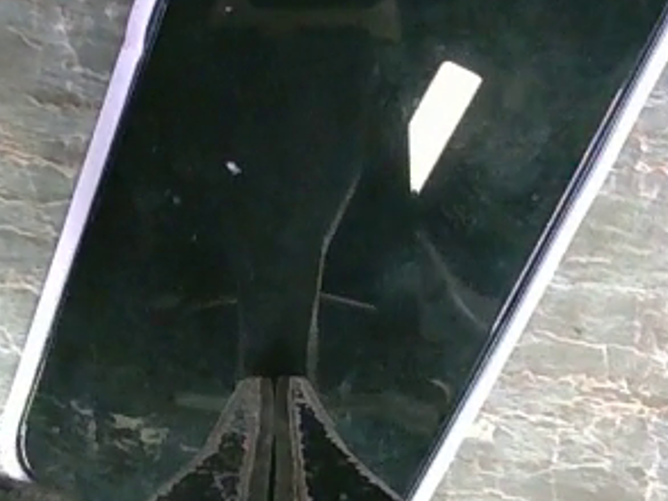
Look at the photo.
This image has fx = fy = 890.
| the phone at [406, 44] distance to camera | 5.4 inches. |
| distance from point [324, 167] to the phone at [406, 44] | 0.9 inches. |
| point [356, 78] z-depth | 5.5 inches. |
